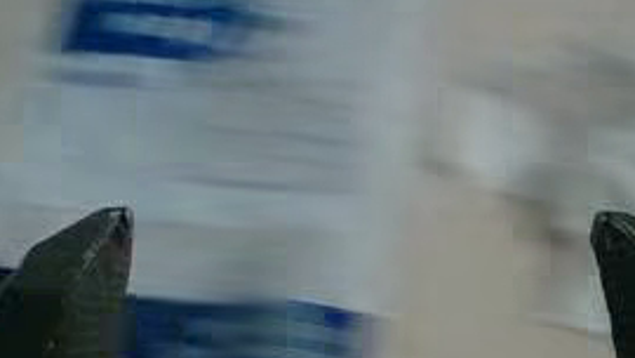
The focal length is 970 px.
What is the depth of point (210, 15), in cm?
43.2
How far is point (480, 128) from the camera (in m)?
0.40
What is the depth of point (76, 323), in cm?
8.8
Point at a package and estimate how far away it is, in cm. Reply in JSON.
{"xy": [222, 90], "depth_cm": 41.1}
